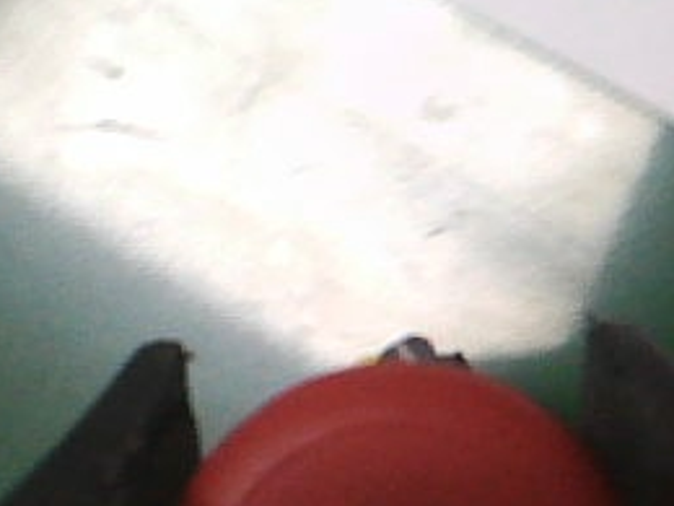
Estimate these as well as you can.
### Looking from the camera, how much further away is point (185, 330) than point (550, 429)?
That's about 10.3 cm.

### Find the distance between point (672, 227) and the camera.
The camera is 19.4 cm from point (672, 227).

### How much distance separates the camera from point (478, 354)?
About 19.7 cm from the camera.

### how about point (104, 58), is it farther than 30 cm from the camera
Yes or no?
no

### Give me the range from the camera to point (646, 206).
I'd estimate 19.4 cm.

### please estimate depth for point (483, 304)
19.7 cm or so.

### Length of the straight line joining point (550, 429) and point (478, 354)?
Best guess: 9.7 cm.

